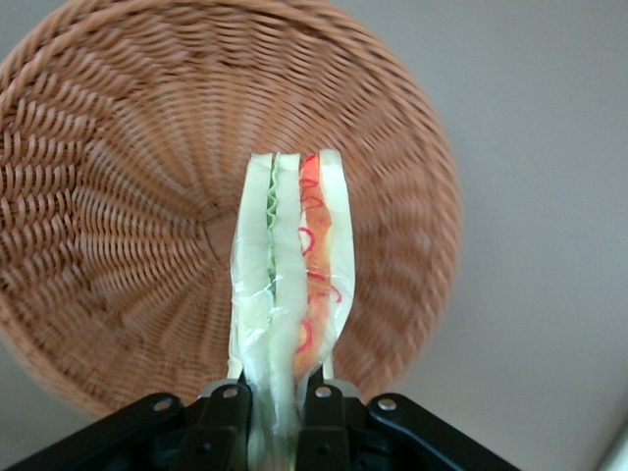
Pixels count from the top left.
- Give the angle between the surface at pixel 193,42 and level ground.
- Approx. 57°.
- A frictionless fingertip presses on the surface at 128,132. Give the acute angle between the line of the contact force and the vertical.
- Approx. 4°.
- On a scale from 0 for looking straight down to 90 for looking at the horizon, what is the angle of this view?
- Approx. 13°.
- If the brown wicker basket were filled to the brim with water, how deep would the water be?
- Approx. 4.3 cm.
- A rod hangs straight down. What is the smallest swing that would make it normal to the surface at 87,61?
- Approx. 61°.
